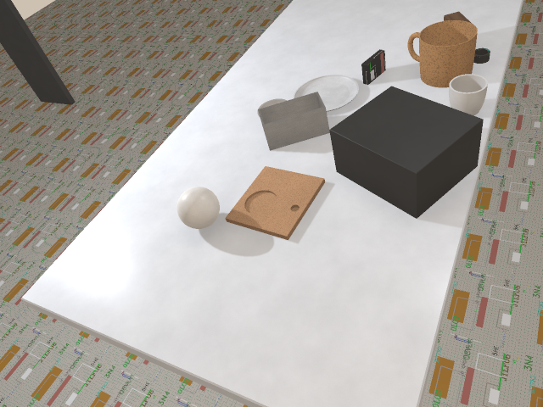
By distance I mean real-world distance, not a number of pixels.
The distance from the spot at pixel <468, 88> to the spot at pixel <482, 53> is 6.0 inches.
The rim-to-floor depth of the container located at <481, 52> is 0.5 inches.
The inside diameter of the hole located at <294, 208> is 0.5 inches.
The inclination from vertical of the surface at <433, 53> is 1°.
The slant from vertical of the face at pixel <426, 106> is 90°.
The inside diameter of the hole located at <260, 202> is 2.1 inches.
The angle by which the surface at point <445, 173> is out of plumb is 0°.
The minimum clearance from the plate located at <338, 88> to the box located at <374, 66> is 0.6 inches.
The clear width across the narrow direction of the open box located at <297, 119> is 1.9 inches.
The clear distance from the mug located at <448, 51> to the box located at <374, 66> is 1.7 inches.
